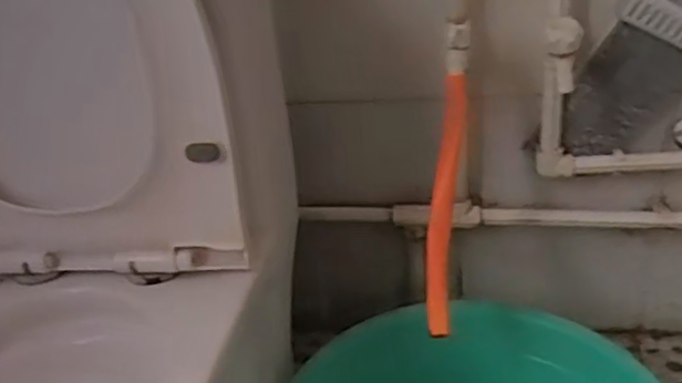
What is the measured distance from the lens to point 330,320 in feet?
3.596

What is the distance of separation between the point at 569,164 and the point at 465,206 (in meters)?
0.149

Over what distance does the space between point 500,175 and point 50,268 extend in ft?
1.970

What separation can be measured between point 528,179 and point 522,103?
0.121 metres

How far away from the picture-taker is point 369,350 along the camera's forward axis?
948mm

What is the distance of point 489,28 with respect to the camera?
881 mm

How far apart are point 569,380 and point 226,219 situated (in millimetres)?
465

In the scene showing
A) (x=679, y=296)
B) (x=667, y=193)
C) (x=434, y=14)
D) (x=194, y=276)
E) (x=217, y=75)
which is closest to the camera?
(x=217, y=75)

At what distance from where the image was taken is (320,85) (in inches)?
34.43

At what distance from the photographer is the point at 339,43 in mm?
863

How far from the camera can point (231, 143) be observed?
68.8 centimetres

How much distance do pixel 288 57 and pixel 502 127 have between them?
0.314 meters

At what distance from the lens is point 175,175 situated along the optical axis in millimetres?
689

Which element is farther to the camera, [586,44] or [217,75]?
[586,44]

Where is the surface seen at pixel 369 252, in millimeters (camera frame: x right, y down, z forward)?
(44, 96, 1096)

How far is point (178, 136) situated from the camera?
67.7 cm

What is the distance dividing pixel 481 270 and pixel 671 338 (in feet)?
1.005

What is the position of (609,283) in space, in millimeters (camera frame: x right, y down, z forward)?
(409, 141, 1074)

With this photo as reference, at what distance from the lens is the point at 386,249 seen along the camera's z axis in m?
1.103

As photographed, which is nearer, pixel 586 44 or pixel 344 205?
pixel 586 44

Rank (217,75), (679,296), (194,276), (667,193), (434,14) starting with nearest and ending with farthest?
(217,75) → (194,276) → (434,14) → (667,193) → (679,296)

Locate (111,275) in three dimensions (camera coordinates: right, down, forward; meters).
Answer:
(-0.247, 0.090, 0.759)

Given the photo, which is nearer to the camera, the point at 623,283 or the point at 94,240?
the point at 94,240
